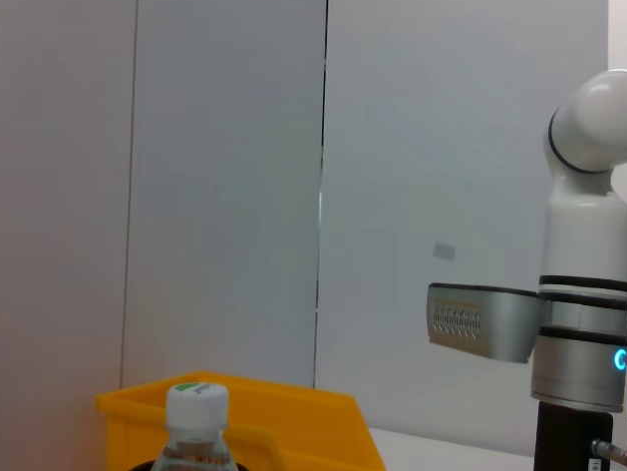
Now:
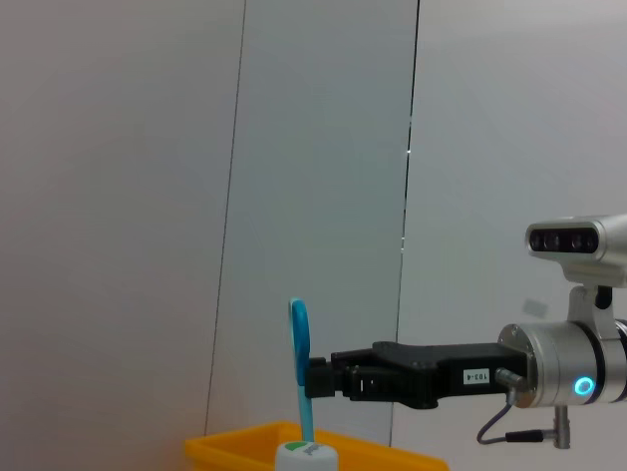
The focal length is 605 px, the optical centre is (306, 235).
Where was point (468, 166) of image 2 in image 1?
[380, 115]
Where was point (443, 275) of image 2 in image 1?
[359, 224]
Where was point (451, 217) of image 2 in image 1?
[365, 166]
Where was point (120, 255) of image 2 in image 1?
[13, 213]
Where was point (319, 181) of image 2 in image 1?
[230, 133]
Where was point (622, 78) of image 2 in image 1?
[522, 25]
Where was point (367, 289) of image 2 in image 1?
[285, 241]
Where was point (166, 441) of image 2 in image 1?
[78, 398]
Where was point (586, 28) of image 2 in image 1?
out of view
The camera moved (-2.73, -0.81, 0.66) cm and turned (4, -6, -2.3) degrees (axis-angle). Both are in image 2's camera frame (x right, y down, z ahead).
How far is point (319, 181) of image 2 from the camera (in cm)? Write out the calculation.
In image 1: (230, 133)
Lens distortion: small
With the camera's turn undone = (230, 133) rotated by (-4, 6, 2.3) degrees = (297, 175)
Disparity in x = 297 - 319 = -22 px
Pixels from centre = 297 - 306 = -9 px
Depth = (focal length * move right - pixels from centre * move ahead) / disparity = (605 * (-2.73) - (-9) * 0.66) / (-22) = (-1651.65 - (-5.94)) / (-22) = -1645.71 / (-22) = 74.8 cm
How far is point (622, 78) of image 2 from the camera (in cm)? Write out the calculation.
In image 1: (522, 25)
Lens distortion: small
With the camera's turn undone = (522, 25) rotated by (-4, 6, 2.3) degrees = (599, 73)
Disparity in x = 599 - 622 = -23 px
Pixels from centre = 599 - 306 = 293 px
Depth = (focal length * move right - pixels from centre * move ahead) / disparity = (605 * (-2.73) - 293 * 0.66) / (-23) = (-1651.65 - 193.38) / (-23) = -1845.03 / (-23) = 80.2 cm
